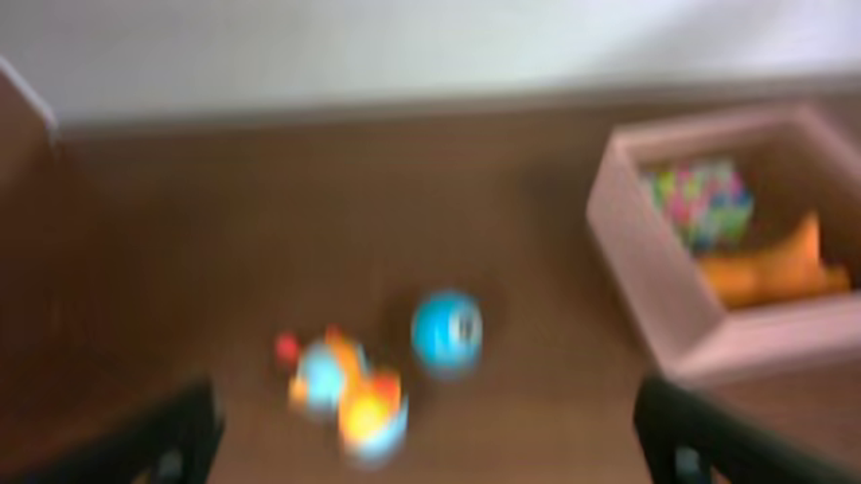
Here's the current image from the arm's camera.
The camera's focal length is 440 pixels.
Which sideways direction, left or right, would bring the gripper nearer to the orange toy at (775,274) as the camera sees it?
Answer: right
Which way, left or right in the camera's view, would the blue ball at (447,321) move if kicked on the side turned away from the orange toy?
Answer: right
